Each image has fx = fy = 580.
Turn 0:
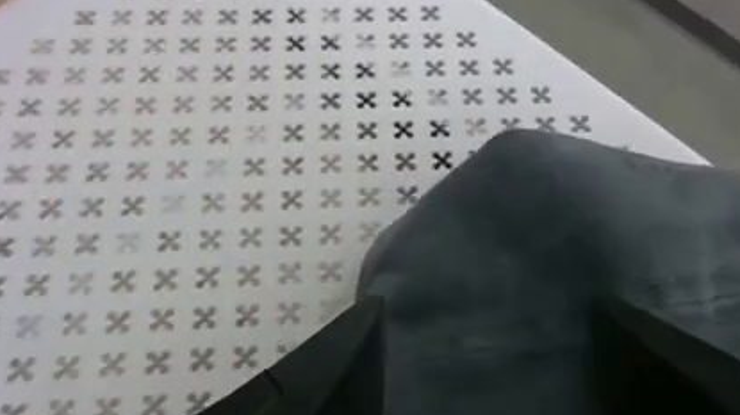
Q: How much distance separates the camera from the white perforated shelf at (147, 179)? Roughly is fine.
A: 18 centimeters
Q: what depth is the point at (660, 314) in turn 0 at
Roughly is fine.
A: 11 centimeters
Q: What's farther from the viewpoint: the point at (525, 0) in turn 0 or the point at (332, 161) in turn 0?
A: the point at (525, 0) in turn 0
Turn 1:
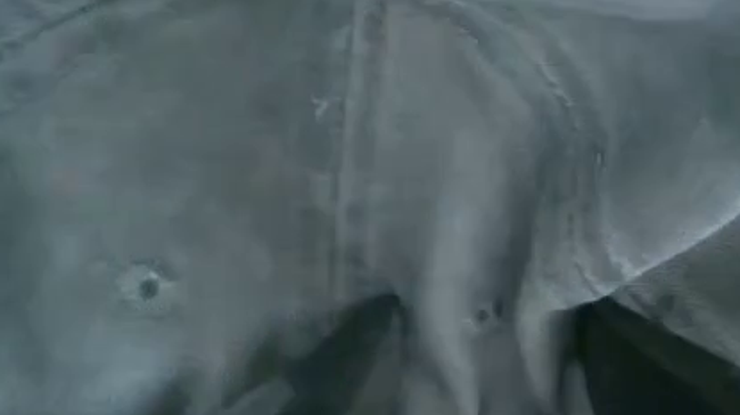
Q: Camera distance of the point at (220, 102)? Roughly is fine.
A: 10 centimeters
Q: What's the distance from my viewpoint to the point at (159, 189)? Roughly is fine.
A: 10 centimeters
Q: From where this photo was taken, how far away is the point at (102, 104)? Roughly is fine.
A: 10 centimeters
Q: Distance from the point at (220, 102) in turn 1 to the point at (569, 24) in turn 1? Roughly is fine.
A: 6 centimeters
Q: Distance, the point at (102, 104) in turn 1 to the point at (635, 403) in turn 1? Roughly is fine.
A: 10 centimeters
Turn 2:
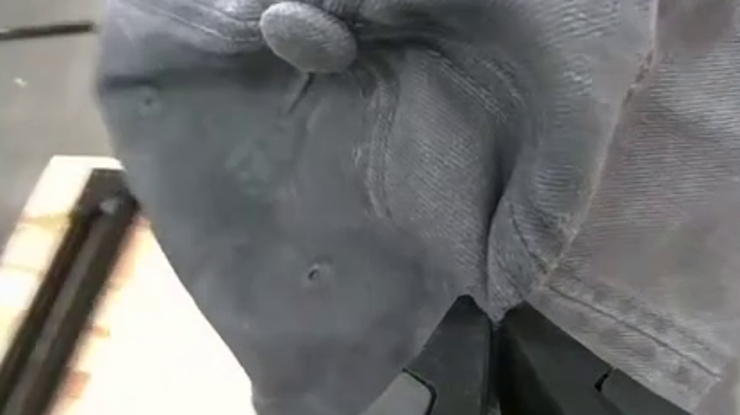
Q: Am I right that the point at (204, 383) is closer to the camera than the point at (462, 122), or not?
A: no
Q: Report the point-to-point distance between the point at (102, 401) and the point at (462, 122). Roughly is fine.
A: 56 centimeters
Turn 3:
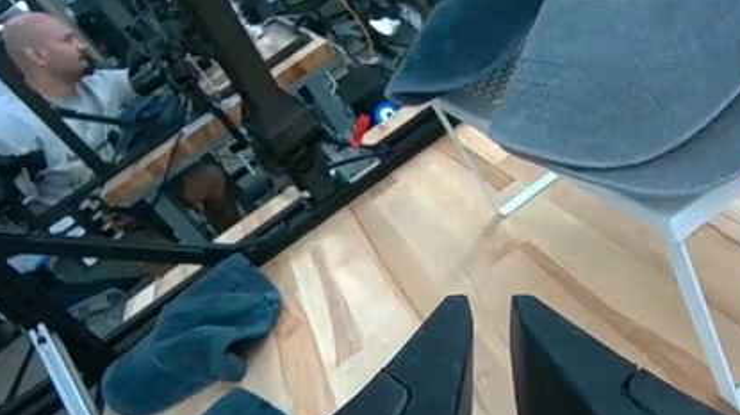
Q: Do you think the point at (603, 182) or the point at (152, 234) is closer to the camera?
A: the point at (603, 182)
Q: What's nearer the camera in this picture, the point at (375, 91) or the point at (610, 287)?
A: the point at (610, 287)
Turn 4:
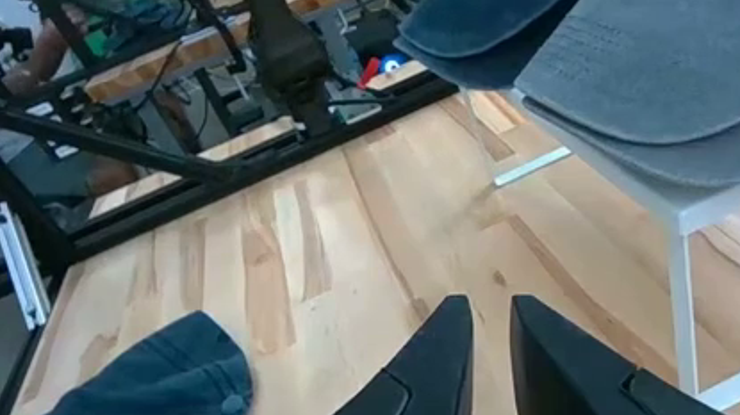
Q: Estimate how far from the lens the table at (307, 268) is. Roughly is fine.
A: 58 centimeters
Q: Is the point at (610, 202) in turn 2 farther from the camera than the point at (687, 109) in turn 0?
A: no
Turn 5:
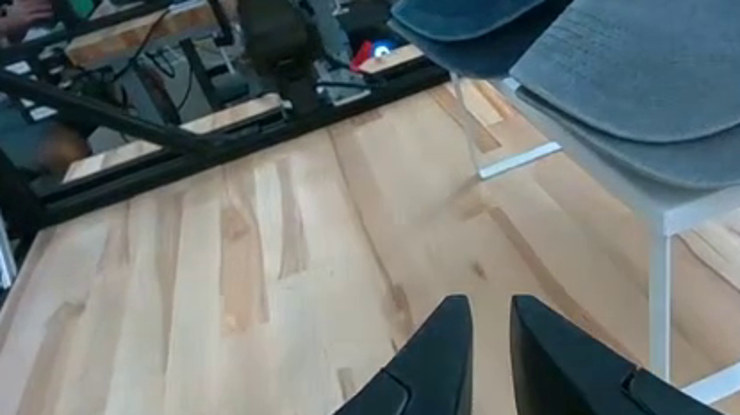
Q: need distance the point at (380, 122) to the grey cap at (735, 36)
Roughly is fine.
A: 55 centimeters
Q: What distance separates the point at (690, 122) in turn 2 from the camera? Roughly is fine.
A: 11 centimeters
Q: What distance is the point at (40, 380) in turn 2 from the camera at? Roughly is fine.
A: 59 centimeters
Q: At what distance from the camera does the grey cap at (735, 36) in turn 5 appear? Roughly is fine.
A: 20 centimeters
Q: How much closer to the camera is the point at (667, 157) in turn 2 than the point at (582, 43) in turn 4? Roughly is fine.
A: 13 centimeters
